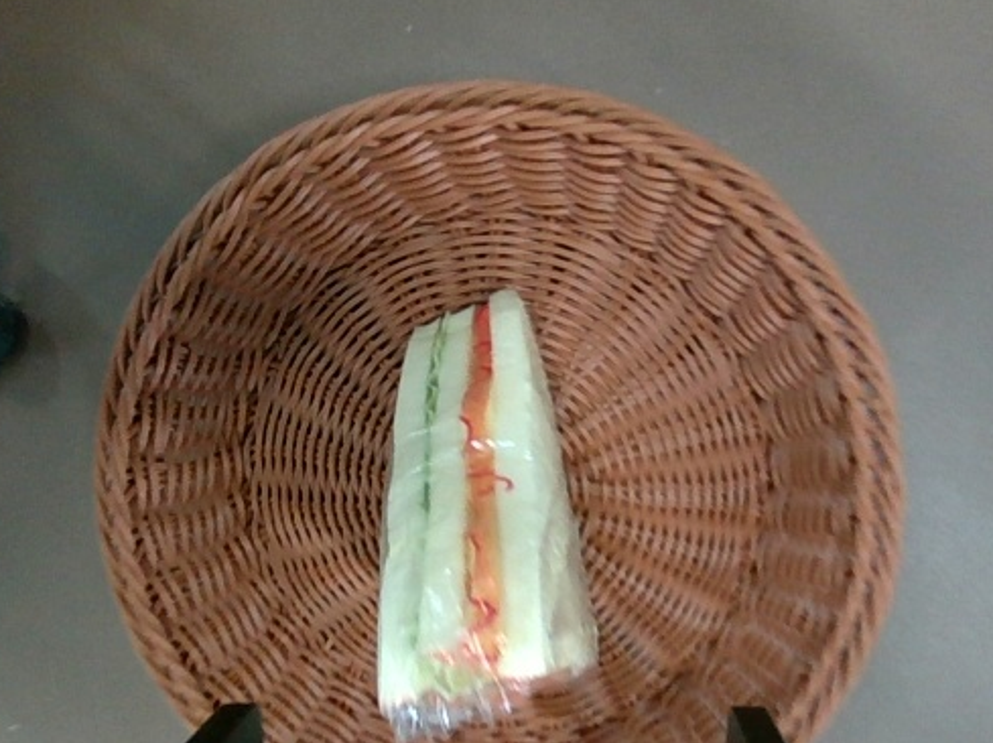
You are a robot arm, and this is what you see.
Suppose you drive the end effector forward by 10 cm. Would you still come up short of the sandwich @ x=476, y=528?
no

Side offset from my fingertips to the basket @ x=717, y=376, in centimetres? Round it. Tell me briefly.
Roughly 8 cm right.

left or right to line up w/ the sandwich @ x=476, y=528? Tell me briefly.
That's left.

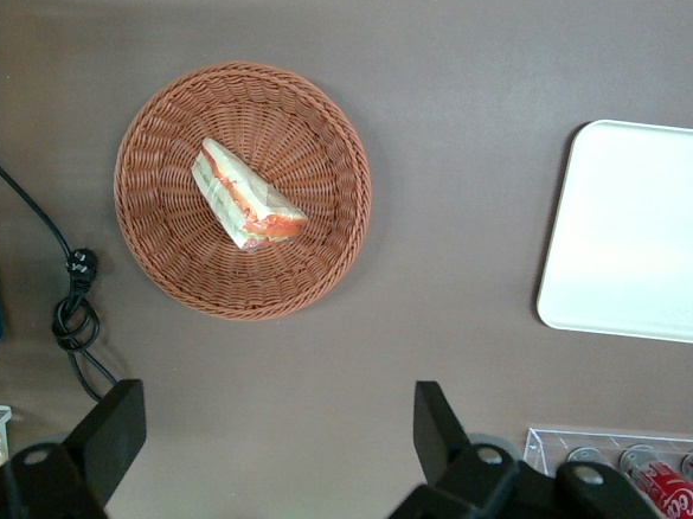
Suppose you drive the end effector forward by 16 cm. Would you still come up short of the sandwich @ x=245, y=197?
yes

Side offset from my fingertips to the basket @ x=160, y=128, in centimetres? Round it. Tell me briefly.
Roughly 16 cm left.

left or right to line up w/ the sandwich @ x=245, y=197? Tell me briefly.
That's left.

